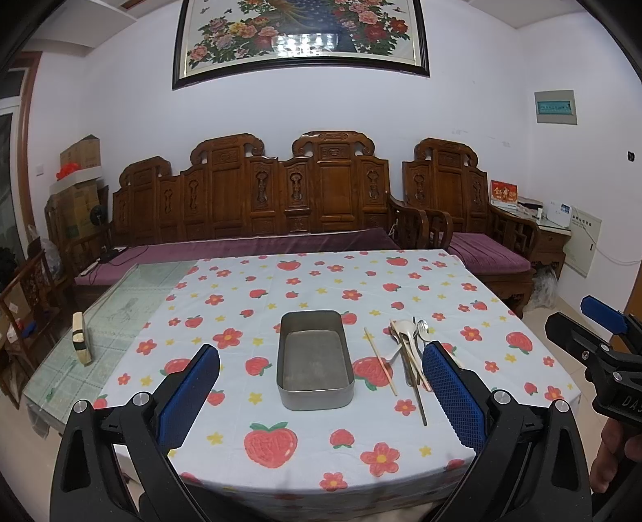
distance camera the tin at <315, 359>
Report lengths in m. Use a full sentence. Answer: Along the camera's viewing axis, the tin at <315, 359> is 0.455 m out.
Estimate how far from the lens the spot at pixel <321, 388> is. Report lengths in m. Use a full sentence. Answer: The range from the camera to the spot at pixel <321, 388> is 0.392 m.
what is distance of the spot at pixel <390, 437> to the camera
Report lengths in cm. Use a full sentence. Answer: Seen from the camera, the spot at pixel <390, 437> lies at a depth of 29.6 cm.
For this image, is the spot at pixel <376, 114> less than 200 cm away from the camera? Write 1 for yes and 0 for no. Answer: 1
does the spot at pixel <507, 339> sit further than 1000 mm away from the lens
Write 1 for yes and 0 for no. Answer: 0
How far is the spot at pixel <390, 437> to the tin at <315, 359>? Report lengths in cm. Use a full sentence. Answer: The tin at <315, 359> lies at a distance from the spot at pixel <390, 437> of about 20.9 cm.
